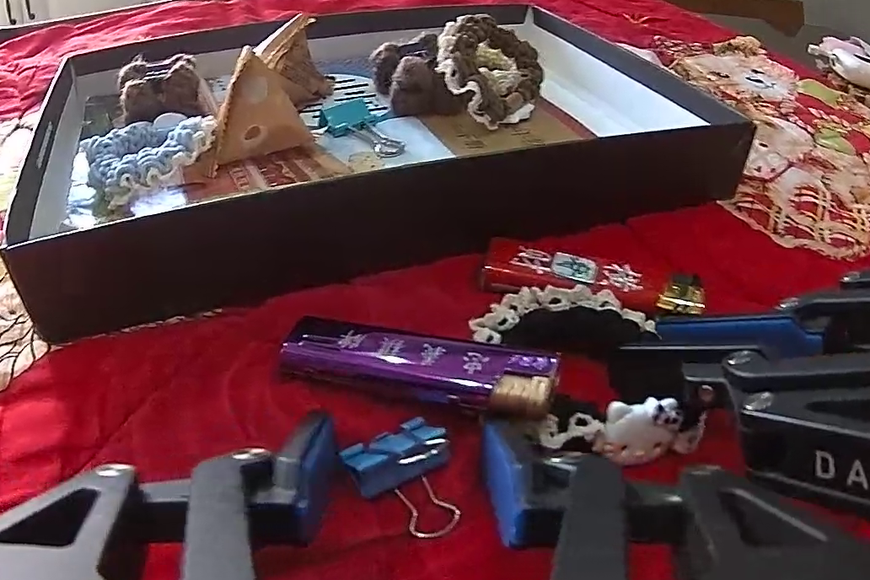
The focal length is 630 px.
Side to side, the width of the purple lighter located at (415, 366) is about 2 centimeters.
